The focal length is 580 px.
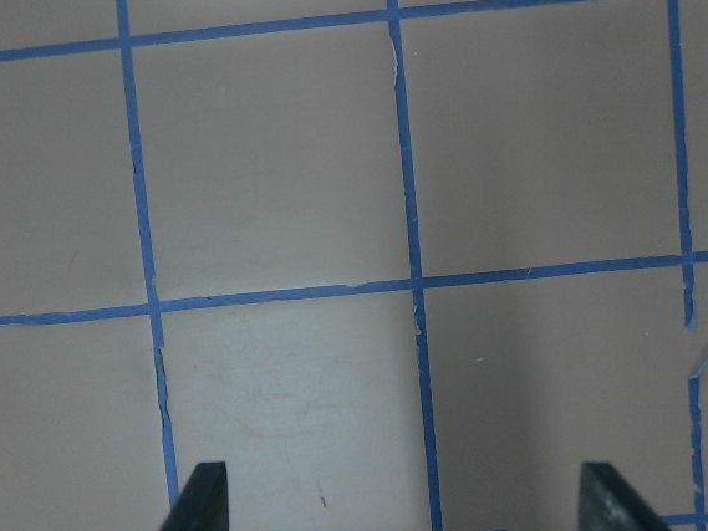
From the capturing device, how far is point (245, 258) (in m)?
0.520

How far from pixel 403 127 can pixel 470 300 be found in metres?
0.166

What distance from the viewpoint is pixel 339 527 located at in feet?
1.748

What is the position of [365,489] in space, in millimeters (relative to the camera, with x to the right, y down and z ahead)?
(10, 207, 530)

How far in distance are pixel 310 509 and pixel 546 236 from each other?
33.0cm

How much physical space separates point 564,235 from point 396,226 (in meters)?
0.150

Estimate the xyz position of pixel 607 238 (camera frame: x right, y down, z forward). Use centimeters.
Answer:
(22.6, -2.4, 51.2)

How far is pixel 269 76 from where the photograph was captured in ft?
1.677

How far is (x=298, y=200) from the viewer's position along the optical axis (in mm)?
517

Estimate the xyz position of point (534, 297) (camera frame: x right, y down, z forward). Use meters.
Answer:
(0.162, 0.029, 0.516)

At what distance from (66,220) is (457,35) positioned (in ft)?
1.270

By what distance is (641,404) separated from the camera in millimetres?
520

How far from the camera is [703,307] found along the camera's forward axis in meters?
0.514

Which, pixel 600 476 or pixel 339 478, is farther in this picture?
pixel 339 478

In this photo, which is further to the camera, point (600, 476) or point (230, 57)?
point (230, 57)

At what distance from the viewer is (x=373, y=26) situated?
0.506 meters

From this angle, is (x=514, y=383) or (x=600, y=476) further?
(x=514, y=383)

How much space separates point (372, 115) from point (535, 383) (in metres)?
0.283

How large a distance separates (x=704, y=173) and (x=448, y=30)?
260 millimetres

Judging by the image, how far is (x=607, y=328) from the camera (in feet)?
1.695

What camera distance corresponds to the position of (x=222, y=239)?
52.0 cm
